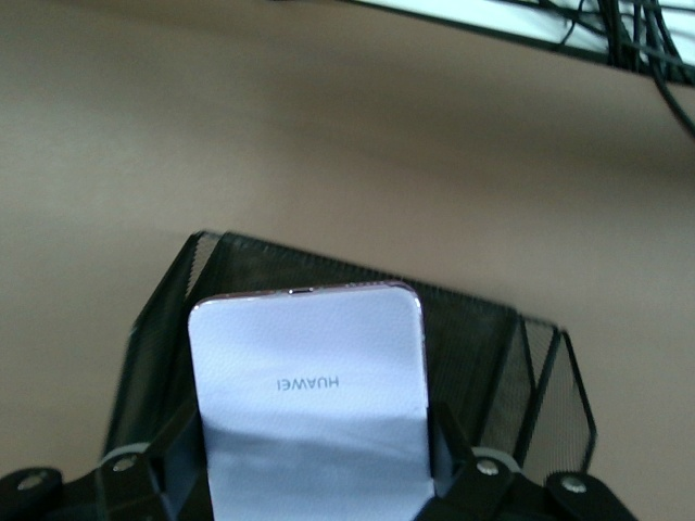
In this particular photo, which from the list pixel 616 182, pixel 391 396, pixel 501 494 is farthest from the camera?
pixel 616 182

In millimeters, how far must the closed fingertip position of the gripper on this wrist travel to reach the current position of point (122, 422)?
111

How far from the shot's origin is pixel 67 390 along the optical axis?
1.045 ft

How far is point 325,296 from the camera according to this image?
0.137 m

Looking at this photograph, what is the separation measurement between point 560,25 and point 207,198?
1.034ft

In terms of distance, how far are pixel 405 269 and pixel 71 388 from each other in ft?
0.898

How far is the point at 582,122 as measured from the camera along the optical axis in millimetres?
339

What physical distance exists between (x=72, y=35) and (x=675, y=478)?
607mm

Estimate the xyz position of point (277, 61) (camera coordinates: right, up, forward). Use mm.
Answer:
(-55, 152, 317)

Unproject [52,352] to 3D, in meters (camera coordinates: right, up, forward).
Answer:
(-0.226, -0.068, 0.316)

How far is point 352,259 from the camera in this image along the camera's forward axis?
13.02 inches

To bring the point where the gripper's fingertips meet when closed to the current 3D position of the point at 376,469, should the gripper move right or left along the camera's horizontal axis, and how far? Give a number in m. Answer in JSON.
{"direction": "right", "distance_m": 0.019}

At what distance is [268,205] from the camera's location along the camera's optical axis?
12.71 inches

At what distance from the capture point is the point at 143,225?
316mm

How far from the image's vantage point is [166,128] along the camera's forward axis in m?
0.313

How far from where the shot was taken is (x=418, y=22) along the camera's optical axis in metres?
0.324

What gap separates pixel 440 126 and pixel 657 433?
32.4 centimetres

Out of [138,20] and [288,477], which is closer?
[288,477]

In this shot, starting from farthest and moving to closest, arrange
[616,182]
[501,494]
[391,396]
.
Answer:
[616,182]
[391,396]
[501,494]

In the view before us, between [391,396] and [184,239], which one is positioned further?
[184,239]

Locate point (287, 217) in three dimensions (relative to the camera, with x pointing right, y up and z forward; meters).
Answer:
(-0.049, 0.034, 0.325)

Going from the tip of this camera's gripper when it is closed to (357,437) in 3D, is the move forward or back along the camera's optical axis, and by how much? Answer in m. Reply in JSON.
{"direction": "back", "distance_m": 0.024}

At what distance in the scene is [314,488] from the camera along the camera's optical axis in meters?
0.142

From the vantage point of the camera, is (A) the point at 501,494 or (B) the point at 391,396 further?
(B) the point at 391,396

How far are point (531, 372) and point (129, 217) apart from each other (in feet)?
1.053

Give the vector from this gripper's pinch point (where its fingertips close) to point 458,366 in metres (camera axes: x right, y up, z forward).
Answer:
(0.099, -0.025, 0.179)

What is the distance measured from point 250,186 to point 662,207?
1.117 ft
